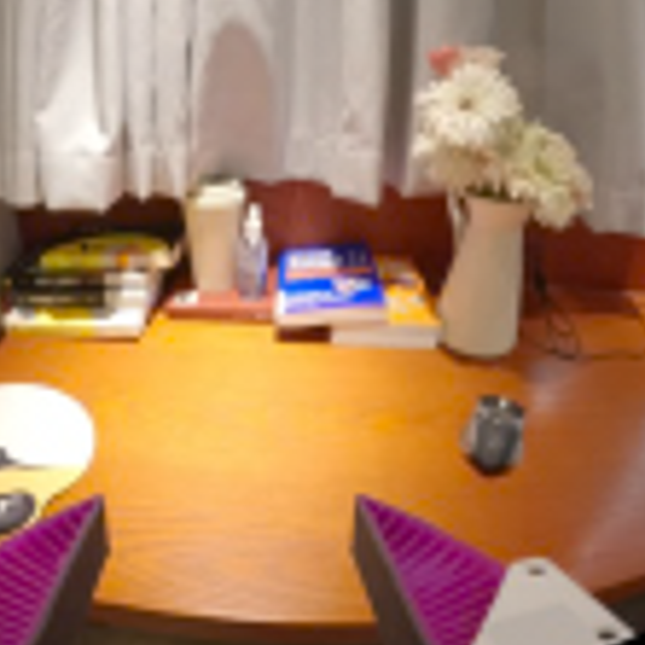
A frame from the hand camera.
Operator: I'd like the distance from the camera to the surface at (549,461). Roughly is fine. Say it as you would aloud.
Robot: fifty-one centimetres
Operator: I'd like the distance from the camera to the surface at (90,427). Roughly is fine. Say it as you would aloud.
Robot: fifty centimetres
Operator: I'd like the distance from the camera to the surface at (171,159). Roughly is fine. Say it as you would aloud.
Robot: fifty-nine centimetres
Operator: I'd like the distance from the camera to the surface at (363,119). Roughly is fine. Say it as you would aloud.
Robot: fifty-nine centimetres
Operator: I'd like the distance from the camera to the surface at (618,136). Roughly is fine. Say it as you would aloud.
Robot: sixty-two centimetres
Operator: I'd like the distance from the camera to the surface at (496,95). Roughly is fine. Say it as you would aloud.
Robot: forty-nine centimetres
